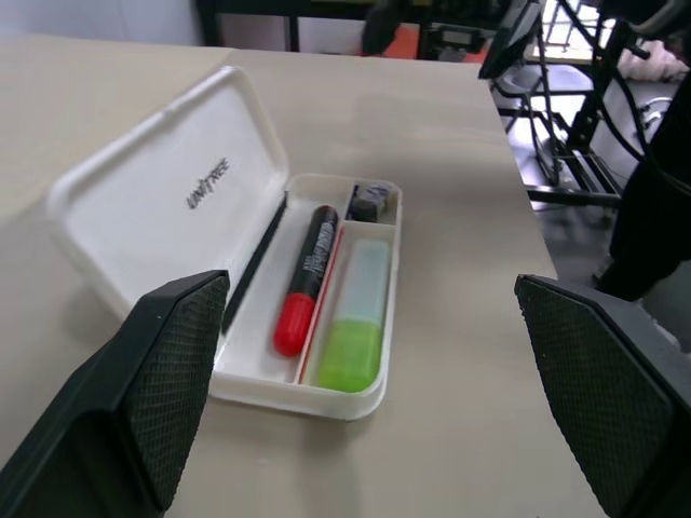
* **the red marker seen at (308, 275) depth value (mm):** 221
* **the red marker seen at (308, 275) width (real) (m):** 0.015
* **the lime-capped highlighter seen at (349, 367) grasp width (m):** 0.023
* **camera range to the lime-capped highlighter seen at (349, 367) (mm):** 178
